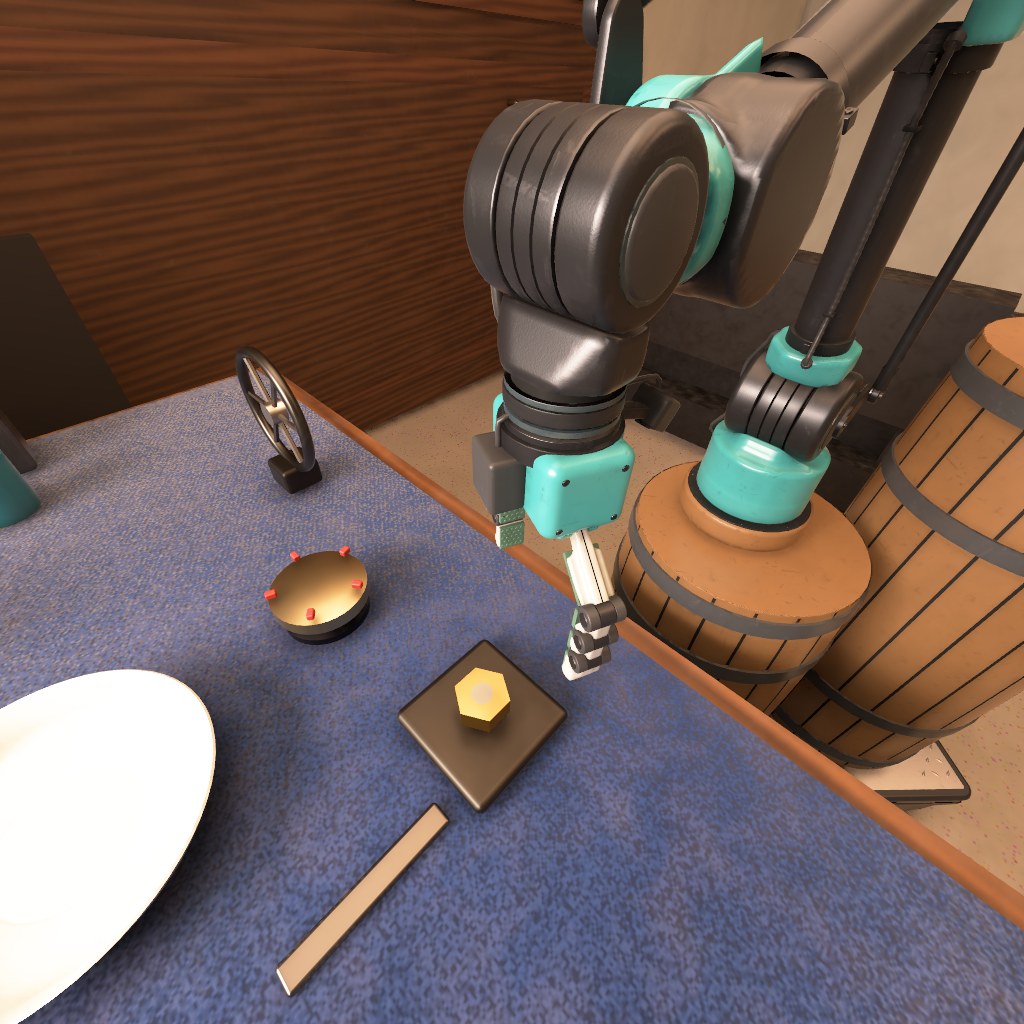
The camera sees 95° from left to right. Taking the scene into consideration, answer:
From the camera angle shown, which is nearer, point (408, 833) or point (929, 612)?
point (408, 833)

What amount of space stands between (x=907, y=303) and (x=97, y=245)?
7.722ft

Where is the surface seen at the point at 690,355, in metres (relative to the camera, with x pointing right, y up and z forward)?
(0.814, 0.714, 2.140)

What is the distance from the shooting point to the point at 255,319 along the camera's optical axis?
1636 mm

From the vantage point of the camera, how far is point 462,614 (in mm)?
593

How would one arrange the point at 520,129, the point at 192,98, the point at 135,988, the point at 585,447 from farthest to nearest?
the point at 192,98
the point at 135,988
the point at 585,447
the point at 520,129

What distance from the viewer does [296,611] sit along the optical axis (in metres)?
0.527

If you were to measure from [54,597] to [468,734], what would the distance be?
56.4cm

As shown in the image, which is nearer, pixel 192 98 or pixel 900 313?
pixel 192 98

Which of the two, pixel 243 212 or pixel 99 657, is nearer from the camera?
pixel 99 657

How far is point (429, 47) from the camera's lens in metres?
1.638

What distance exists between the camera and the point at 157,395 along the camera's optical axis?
5.031ft

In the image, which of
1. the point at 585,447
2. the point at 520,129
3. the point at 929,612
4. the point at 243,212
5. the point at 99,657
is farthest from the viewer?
the point at 243,212

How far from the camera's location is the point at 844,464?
1.772m

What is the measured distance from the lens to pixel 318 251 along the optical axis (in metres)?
1.678

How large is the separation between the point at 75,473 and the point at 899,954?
1179mm

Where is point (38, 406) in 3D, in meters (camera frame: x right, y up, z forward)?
(-1.197, 0.267, 1.186)

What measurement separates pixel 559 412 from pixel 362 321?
6.469ft

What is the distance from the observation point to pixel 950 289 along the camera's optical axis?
4.638ft

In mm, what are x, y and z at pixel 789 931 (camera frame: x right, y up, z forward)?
(224, -338, 378)

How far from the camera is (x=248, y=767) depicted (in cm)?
45.6

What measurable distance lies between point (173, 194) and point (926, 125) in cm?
170.0

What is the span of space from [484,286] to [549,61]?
916 millimetres
